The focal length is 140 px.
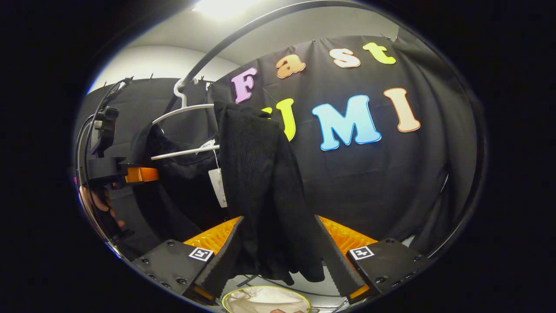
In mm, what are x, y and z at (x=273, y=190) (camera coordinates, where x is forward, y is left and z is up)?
(242, 11, -61)

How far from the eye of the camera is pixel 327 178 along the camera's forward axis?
2.467ft

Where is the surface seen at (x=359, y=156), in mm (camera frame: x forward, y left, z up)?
(657, -428, 22)

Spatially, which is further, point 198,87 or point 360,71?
point 198,87

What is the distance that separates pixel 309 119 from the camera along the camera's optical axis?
2.527ft

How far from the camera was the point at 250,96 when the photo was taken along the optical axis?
958mm

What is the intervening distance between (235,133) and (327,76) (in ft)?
2.559

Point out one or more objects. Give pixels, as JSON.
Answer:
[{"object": "hamper", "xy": [265, 299]}]

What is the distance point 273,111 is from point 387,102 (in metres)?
0.724

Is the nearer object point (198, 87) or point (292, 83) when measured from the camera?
point (292, 83)

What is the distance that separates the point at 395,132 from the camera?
1.757 feet

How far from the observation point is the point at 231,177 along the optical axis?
23.3 cm

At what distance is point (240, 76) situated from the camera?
97.7 centimetres

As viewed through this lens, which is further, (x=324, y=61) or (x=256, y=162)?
(x=324, y=61)

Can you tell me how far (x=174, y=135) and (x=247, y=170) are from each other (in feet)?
4.194

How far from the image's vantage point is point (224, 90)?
3.516 feet

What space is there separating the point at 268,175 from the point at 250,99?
931mm

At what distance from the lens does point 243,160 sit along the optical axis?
0.236 meters
